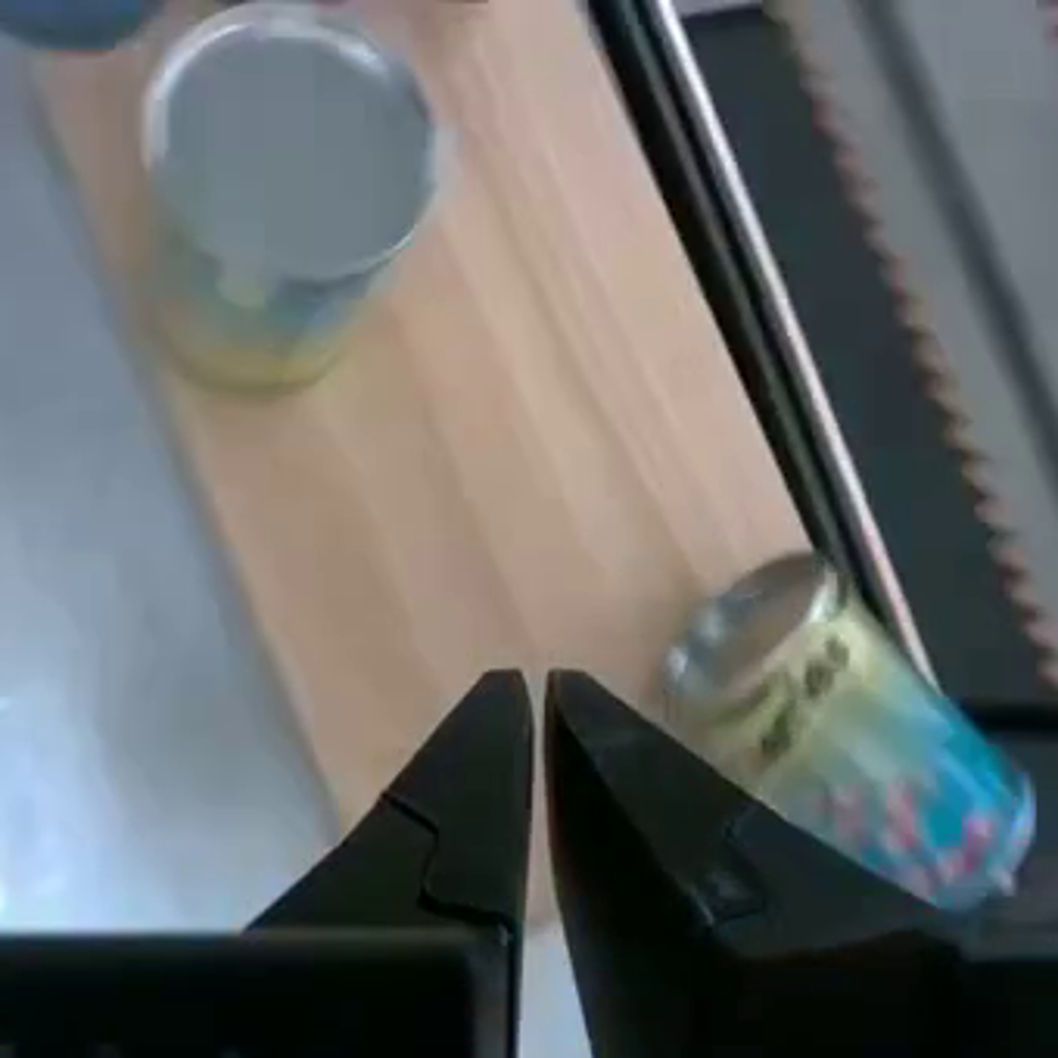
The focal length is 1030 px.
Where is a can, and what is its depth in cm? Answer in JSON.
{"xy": [847, 739], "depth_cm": 29.7}
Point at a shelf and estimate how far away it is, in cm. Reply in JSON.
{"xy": [496, 496], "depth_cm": 34.3}
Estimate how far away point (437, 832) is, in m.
0.071
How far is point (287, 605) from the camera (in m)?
0.317
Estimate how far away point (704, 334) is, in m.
0.375
